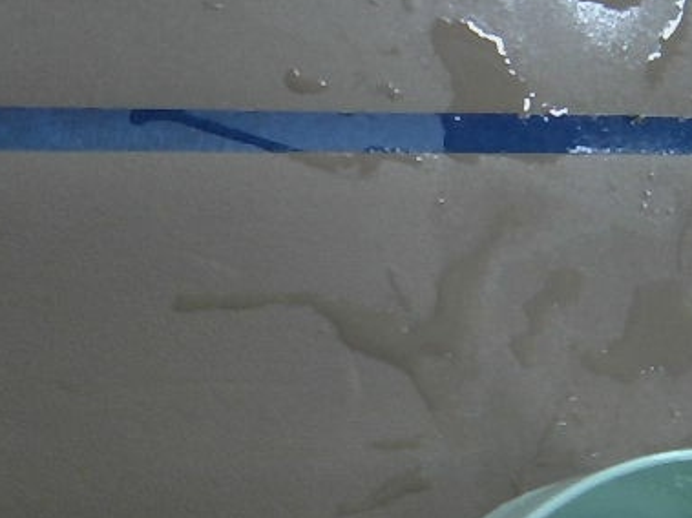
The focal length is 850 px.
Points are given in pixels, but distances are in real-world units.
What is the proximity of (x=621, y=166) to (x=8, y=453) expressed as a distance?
164mm

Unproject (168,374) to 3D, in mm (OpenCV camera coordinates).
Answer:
(-40, 26, 188)

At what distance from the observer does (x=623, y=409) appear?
0.22m

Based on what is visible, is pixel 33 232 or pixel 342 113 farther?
pixel 342 113

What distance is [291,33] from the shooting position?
20.5 centimetres

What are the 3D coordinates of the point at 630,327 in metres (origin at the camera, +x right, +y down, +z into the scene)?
(0.073, 0.018, 0.219)

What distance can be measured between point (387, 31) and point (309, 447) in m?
0.10

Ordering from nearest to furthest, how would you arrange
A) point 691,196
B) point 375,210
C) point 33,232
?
point 33,232, point 375,210, point 691,196

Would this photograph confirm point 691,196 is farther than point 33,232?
Yes

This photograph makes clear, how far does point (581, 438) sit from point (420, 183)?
7.6cm

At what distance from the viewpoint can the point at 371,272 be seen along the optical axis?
203 millimetres

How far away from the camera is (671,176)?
0.746ft

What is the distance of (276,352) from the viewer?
195 mm

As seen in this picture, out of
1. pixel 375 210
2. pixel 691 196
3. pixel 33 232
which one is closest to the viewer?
pixel 33 232

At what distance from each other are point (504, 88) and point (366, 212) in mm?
49

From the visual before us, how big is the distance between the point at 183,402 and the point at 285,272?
0.04 meters

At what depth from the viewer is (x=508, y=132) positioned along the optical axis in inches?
8.52

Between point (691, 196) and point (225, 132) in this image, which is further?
point (691, 196)

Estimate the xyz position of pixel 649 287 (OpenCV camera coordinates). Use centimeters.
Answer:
(7.9, 0.7, 22.2)

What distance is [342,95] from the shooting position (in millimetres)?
206

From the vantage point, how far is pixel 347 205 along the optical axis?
0.20 meters

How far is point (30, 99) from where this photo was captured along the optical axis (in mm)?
188

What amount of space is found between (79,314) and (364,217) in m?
0.07
